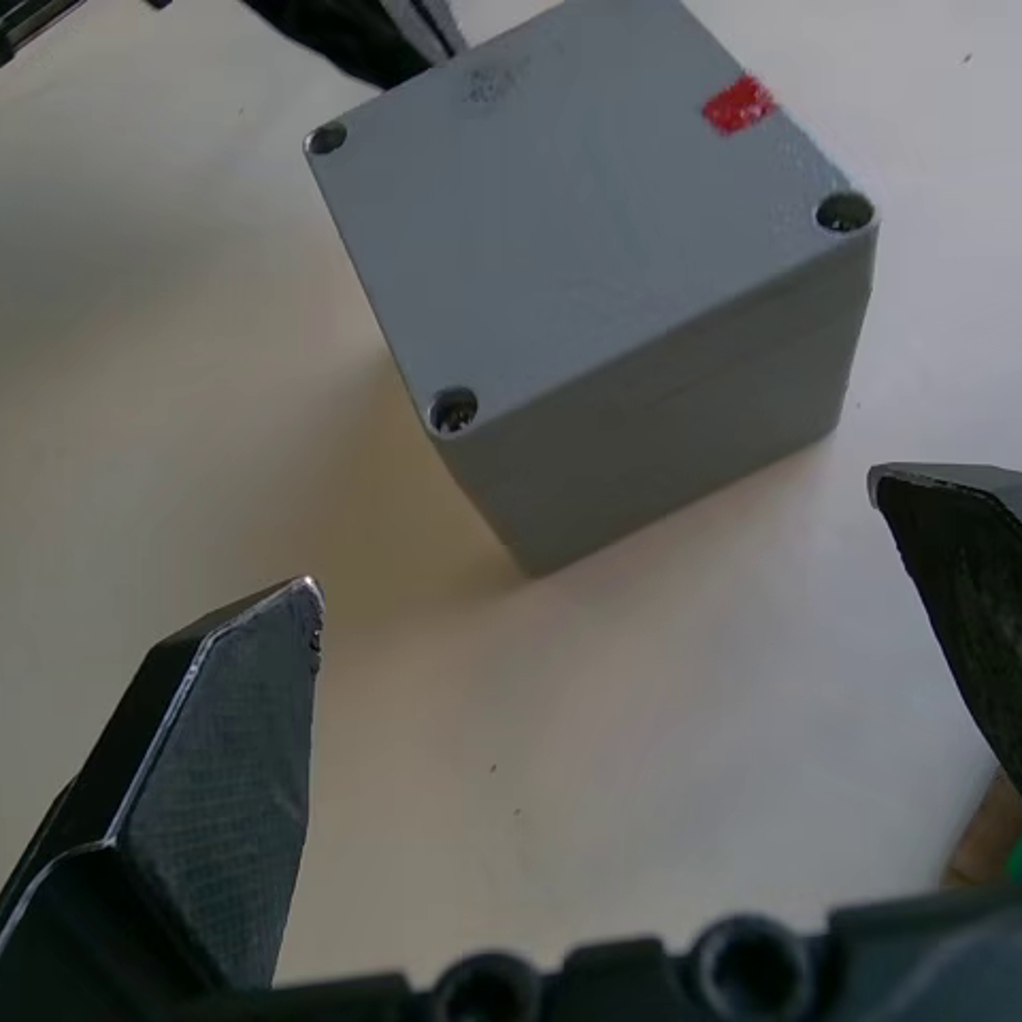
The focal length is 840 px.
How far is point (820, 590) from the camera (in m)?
0.158
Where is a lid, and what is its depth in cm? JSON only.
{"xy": [573, 203], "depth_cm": 13.6}
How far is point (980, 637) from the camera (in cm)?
8.1
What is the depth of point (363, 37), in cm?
18.3
